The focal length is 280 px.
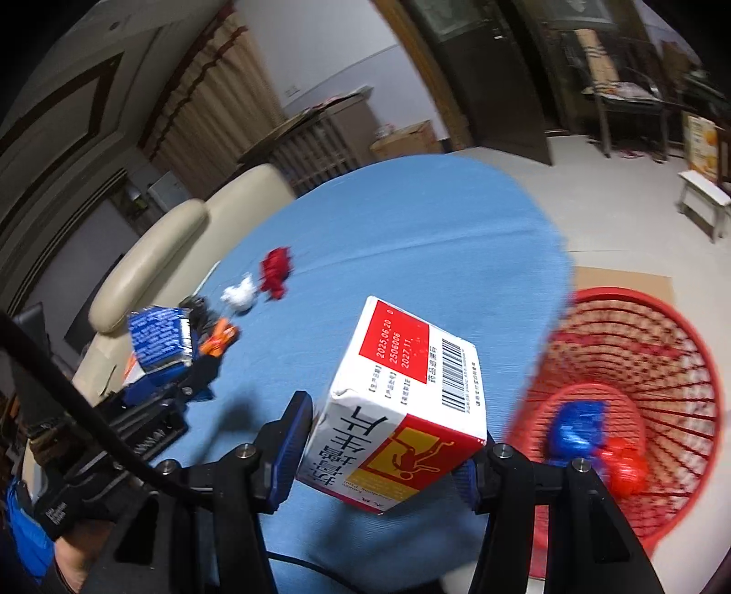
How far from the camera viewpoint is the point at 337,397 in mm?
73

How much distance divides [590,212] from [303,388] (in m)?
1.441

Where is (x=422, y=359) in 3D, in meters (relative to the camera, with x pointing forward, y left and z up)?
(0.092, -0.018, -0.013)

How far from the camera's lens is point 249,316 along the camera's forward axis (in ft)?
1.325

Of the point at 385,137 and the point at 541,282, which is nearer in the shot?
the point at 541,282

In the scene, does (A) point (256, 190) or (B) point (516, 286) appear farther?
(A) point (256, 190)

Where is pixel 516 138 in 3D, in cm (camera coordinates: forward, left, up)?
(148.0, -103.7, 129.7)

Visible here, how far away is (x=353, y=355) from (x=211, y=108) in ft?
12.661

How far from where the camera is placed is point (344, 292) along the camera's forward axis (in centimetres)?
31.6

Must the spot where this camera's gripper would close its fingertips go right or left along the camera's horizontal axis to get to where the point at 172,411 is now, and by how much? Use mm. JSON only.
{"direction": "left", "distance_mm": 84}

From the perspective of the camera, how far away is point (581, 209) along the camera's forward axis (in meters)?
1.001

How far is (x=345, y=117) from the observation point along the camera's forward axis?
1719mm

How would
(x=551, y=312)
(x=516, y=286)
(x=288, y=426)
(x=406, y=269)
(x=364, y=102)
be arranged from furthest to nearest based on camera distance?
(x=364, y=102) → (x=406, y=269) → (x=516, y=286) → (x=551, y=312) → (x=288, y=426)

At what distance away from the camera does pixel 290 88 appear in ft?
6.506

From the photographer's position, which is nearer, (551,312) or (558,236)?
(551,312)

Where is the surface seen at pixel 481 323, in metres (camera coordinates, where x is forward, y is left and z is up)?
(0.202, -0.085, -0.002)

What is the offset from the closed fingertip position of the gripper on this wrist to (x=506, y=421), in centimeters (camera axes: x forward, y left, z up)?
(1.9, -8.1, -2.3)

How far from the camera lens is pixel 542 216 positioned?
243mm

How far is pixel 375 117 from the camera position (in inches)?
80.69

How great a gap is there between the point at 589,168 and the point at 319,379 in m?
1.945

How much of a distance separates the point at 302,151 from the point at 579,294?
229.8 centimetres

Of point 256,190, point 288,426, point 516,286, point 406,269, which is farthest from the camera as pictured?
point 256,190

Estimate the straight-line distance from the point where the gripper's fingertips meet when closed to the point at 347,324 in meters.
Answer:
0.153

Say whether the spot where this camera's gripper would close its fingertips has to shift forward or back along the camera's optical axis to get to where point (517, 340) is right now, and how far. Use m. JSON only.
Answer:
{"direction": "forward", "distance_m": 0.049}

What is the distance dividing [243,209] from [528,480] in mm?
1037

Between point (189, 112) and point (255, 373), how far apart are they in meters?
4.058

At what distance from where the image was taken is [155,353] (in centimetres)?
15.0
